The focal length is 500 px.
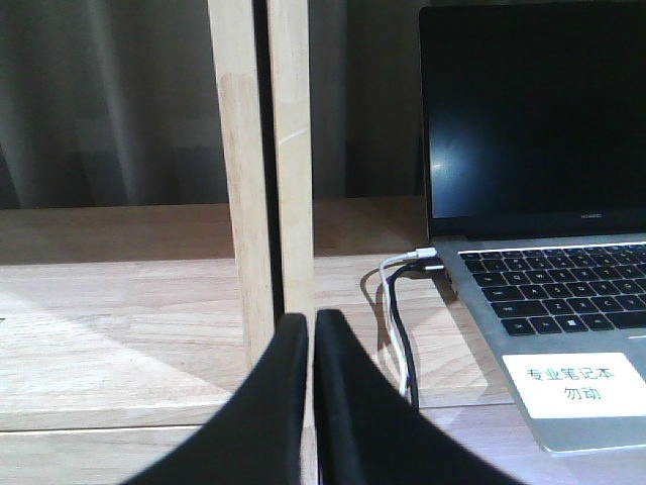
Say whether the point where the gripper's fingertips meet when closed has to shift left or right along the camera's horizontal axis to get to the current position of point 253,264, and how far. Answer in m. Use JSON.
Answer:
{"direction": "left", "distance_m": 0.032}

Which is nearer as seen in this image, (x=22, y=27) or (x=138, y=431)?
(x=138, y=431)

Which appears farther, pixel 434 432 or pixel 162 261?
pixel 162 261

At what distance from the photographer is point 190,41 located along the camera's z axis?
1.913 ft

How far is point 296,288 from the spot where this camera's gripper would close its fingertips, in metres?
0.162

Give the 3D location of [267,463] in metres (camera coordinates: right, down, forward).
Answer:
(-0.005, 0.030, 0.062)

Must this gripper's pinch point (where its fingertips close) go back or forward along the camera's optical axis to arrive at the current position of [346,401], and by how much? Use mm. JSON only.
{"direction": "back", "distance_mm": 42}

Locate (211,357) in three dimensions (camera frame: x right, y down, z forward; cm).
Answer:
(-7.0, 9.4, 34.9)

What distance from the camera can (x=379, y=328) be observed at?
0.376 m

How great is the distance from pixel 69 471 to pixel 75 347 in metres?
0.081

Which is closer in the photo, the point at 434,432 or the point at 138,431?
the point at 434,432

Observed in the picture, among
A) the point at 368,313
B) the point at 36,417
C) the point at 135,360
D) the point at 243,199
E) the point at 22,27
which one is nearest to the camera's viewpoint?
the point at 243,199

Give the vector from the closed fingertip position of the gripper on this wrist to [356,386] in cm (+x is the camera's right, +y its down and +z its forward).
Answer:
(0.7, -0.3, -3.8)

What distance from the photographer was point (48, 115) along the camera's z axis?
61.2 centimetres

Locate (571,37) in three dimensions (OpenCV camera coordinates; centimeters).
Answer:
(24.0, -17.0, 46.5)

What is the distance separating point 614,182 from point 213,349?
0.395 metres

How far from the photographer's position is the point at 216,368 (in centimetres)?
33.8

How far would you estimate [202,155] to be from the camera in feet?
2.091

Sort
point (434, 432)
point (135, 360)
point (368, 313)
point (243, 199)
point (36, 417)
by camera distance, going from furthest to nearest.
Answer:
point (368, 313) → point (135, 360) → point (36, 417) → point (243, 199) → point (434, 432)

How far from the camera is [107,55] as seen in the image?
1.902 ft

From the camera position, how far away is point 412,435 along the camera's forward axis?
0.068 meters

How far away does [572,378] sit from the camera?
1.028 feet

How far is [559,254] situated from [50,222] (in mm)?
515

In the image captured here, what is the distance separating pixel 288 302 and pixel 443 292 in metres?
0.180

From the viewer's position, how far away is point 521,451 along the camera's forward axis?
1.121 ft

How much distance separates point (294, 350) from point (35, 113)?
63.0 centimetres

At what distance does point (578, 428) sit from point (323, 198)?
42.1cm
